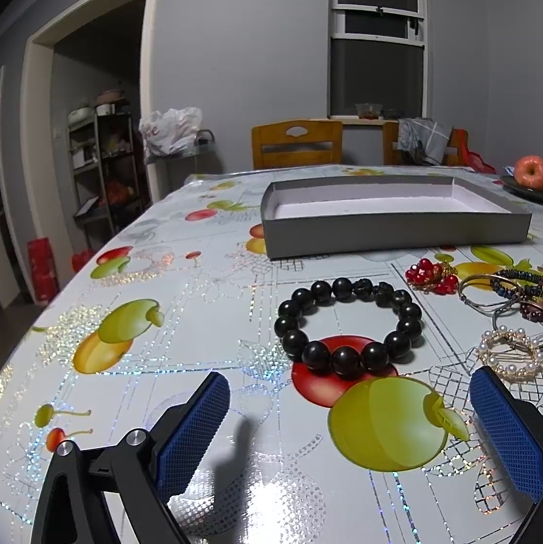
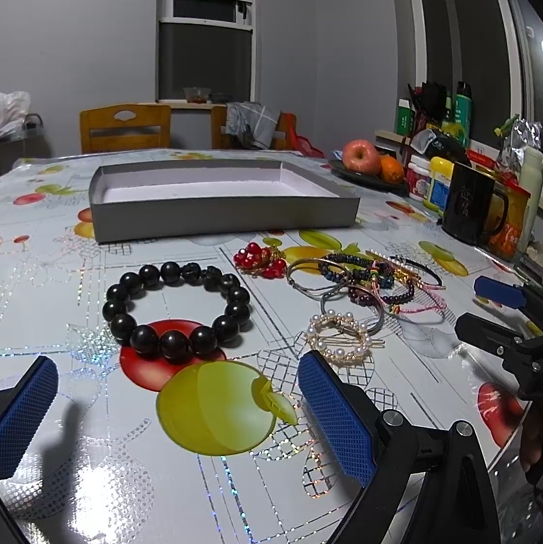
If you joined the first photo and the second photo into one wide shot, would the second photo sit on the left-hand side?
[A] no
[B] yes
A
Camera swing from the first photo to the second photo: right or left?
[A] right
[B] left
A
